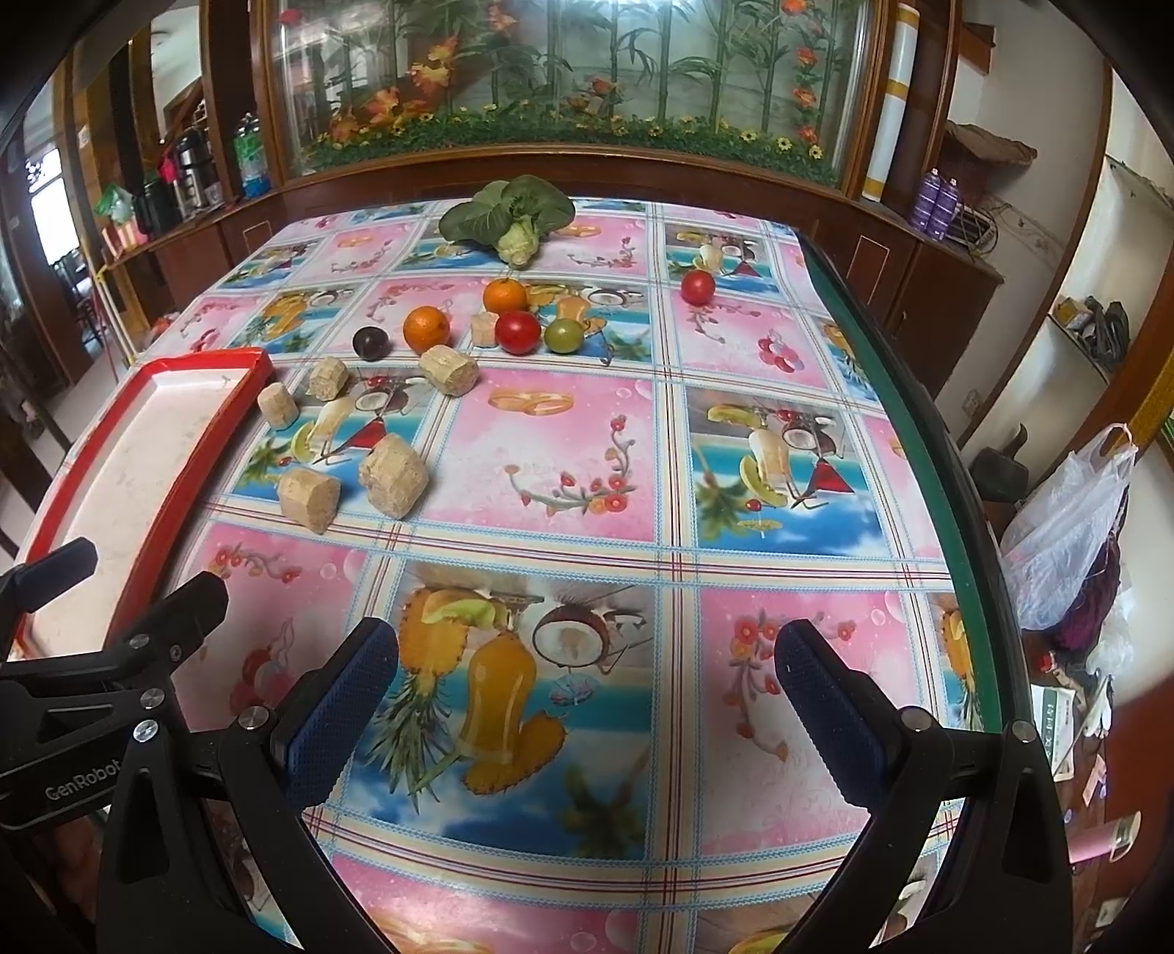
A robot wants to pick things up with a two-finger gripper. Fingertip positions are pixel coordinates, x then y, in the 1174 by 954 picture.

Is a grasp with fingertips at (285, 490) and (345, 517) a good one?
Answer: Yes

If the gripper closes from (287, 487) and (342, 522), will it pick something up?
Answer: Yes

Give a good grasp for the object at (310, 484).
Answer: [[272, 550], [344, 461]]

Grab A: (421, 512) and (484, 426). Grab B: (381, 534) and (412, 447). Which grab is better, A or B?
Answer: B

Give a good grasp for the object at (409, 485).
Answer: [[367, 536], [433, 445]]

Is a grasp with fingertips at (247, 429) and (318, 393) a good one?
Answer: No

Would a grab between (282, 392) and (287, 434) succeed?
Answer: Yes

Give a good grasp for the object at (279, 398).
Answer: [[255, 431], [308, 396]]

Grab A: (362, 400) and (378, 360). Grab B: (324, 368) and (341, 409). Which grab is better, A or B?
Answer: B

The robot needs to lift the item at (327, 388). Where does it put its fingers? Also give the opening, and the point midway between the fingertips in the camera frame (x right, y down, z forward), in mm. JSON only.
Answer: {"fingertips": [[313, 414], [352, 360]], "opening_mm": 58, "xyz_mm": [-174, -73, 275]}

